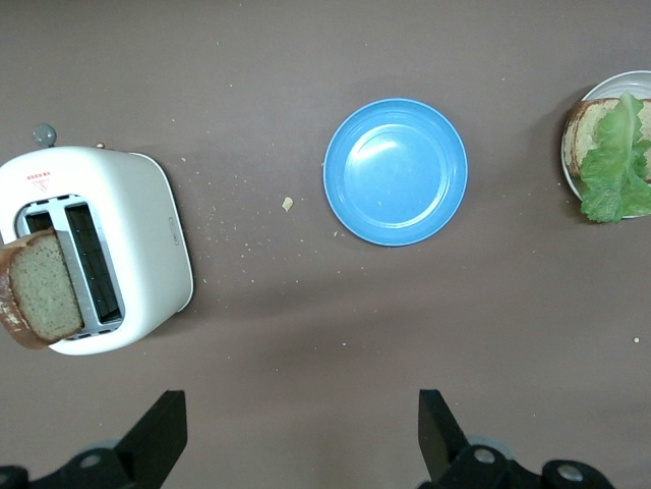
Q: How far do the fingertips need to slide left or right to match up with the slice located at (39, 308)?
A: left by 262mm
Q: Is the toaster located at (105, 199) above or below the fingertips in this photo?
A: above
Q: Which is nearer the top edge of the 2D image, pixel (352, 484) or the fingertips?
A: the fingertips
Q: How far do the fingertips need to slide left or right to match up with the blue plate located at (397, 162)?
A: right by 105mm
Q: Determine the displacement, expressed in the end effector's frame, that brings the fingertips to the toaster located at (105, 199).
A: left by 219mm, up by 92mm, forward by 245mm
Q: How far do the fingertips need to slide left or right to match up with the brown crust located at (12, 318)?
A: left by 268mm
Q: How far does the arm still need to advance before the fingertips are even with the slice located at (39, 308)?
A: about 202mm
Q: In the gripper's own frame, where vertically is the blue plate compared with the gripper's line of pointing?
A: up by 148mm
